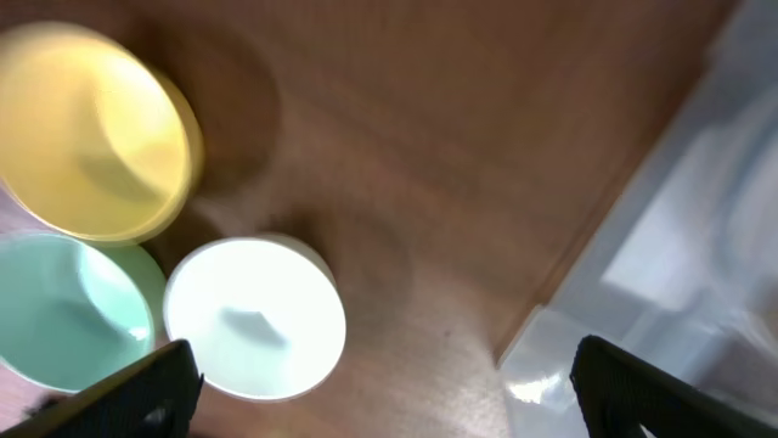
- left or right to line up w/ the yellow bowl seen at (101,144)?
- Left.
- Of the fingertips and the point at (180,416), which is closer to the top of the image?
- The fingertips.
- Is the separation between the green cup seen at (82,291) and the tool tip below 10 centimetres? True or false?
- False.
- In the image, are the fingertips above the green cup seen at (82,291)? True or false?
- False.
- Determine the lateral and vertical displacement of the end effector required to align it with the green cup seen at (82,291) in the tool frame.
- Left 24.0 centimetres, then down 11.2 centimetres.
